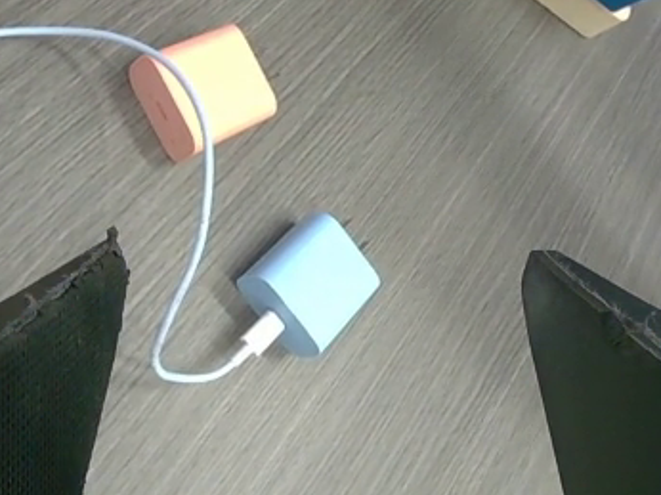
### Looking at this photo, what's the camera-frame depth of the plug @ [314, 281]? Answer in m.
0.296 m

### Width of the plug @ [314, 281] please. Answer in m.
0.054 m

